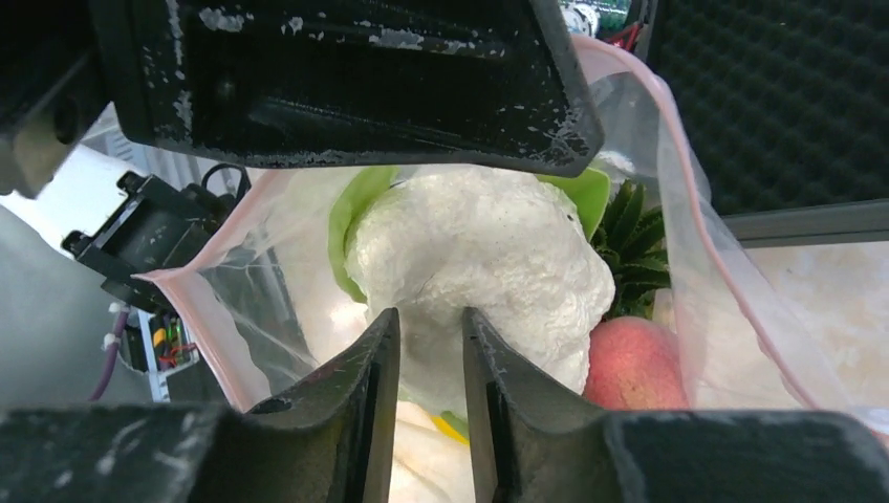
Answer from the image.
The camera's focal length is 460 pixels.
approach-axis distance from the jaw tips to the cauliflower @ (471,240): 21 mm
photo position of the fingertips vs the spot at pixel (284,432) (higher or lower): higher
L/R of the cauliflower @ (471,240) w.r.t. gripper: right
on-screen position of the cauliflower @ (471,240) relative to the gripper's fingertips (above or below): above
